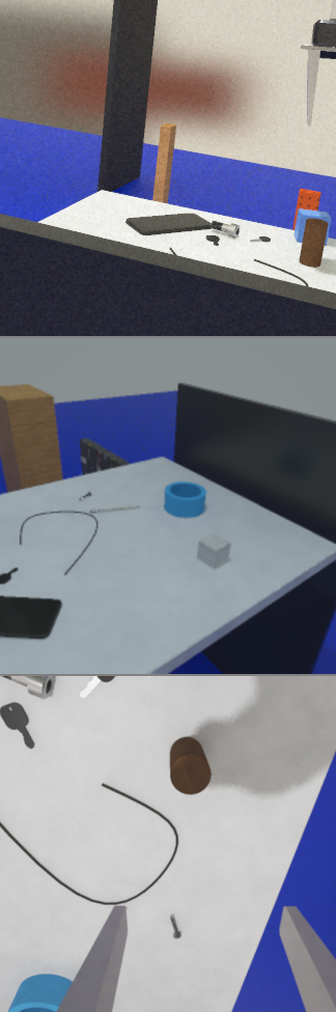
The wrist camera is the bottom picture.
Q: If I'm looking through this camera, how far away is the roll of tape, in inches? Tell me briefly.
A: Roughly 18.4in from the viewpoint.
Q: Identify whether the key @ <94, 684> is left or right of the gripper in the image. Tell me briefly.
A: Left, judging by the image.
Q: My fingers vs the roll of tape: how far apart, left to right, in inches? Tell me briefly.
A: Roughly 8.6in left for the roll of tape.
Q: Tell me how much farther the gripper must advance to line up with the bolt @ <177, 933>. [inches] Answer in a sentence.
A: I'd say 9.2in.
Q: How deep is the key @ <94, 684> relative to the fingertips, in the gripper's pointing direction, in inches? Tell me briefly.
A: Close to 8.8in.
